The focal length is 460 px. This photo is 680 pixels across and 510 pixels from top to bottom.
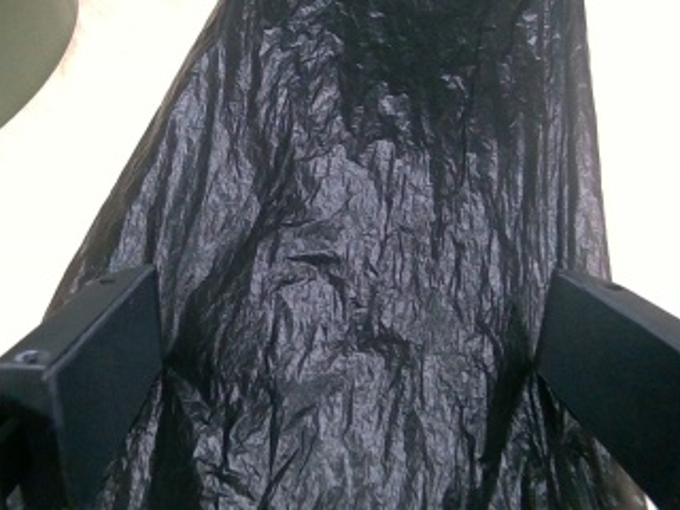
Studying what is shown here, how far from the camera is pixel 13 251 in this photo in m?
0.11

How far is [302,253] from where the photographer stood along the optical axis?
0.10 metres

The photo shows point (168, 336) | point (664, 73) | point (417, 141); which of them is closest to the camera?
point (168, 336)

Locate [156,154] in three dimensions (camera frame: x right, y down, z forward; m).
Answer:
(-0.045, -0.025, 0.111)

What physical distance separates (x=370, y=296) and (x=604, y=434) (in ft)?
0.15

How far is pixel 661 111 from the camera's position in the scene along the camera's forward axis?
0.15m

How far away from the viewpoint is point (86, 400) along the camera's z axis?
0.06 meters

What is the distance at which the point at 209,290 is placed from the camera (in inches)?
3.70

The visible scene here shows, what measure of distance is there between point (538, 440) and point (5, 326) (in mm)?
114

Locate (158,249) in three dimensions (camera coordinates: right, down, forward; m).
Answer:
(-0.039, -0.001, 0.096)

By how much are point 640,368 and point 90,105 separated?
0.15 metres

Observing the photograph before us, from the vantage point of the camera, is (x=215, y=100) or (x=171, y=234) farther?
(x=215, y=100)

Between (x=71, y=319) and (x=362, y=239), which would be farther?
(x=362, y=239)

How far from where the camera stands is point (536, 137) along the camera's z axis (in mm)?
123

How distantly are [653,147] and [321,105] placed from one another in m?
0.10

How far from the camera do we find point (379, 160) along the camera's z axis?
115 millimetres

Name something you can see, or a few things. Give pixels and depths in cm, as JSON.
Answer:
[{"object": "black bag", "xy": [353, 266], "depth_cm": 9.8}]

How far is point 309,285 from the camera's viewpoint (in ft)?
0.31
